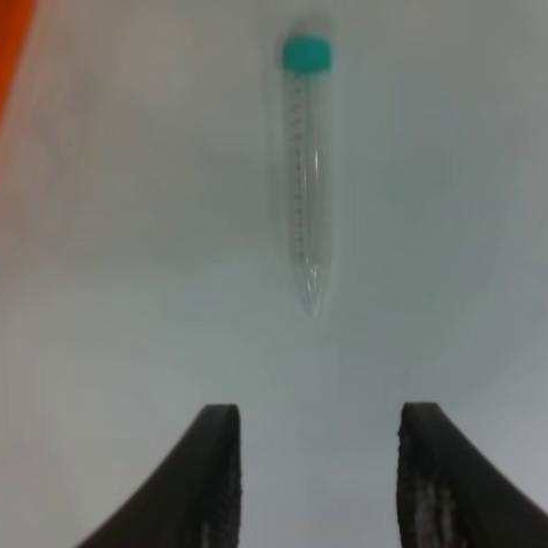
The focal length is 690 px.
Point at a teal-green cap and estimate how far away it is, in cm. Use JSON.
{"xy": [308, 54], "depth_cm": 30.3}
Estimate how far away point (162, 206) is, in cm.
30.6
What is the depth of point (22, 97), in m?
0.305
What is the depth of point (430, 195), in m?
0.305
